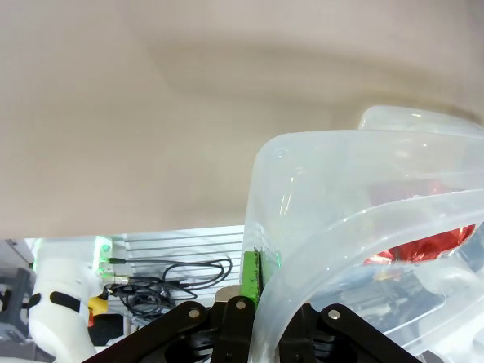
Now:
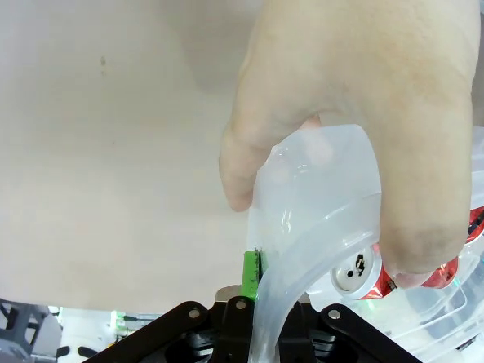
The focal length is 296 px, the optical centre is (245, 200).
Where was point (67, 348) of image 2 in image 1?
[38, 296]
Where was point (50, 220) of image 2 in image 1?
[8, 98]
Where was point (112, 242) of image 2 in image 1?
[81, 118]
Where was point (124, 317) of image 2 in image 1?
[110, 260]
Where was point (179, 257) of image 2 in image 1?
[169, 134]
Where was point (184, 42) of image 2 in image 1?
out of view
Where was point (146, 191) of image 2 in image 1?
[126, 32]
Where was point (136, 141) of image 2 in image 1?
out of view
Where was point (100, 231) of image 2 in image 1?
[67, 102]
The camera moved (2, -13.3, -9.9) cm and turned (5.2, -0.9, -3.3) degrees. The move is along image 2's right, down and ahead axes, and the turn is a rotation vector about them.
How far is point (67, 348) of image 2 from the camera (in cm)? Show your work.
In image 1: (38, 296)
Lens distortion: too large to triangulate
Estimated depth ≈ 48.7 cm
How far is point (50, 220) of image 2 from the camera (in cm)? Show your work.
In image 1: (8, 98)
Lens distortion: too large to triangulate
Estimated depth ≈ 35.0 cm
